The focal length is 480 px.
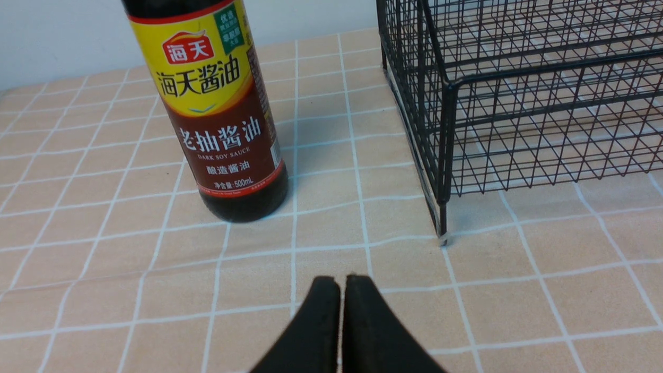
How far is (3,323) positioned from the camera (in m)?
0.302

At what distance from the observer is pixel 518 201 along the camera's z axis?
1.087ft

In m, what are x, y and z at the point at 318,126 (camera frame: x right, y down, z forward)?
(-0.012, -0.055, 0.435)

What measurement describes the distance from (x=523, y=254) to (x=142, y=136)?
13.87 inches

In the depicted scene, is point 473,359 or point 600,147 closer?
point 473,359

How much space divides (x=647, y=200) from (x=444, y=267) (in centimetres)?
14.8

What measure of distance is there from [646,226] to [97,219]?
385mm

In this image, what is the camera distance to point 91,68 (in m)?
0.577

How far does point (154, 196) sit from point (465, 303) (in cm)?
25.3

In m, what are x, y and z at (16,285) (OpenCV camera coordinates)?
(-0.214, 0.068, 0.327)

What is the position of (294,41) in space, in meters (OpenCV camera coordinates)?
(-0.044, -0.174, 0.577)

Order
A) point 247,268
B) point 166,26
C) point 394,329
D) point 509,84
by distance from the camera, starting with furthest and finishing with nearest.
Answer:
point 509,84
point 247,268
point 166,26
point 394,329

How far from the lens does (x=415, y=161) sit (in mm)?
379

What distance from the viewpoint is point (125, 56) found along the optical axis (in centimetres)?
57.3

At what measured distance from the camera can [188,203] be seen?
1.231 ft

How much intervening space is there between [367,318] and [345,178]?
28.5 centimetres

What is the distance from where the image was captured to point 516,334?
10.15 inches

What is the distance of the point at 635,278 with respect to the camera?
0.276 m

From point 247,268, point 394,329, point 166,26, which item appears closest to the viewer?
point 394,329

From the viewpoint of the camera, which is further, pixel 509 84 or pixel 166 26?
pixel 509 84

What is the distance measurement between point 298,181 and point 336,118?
9.2cm

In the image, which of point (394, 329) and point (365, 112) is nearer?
point (394, 329)

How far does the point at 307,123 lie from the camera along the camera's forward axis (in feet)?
1.450
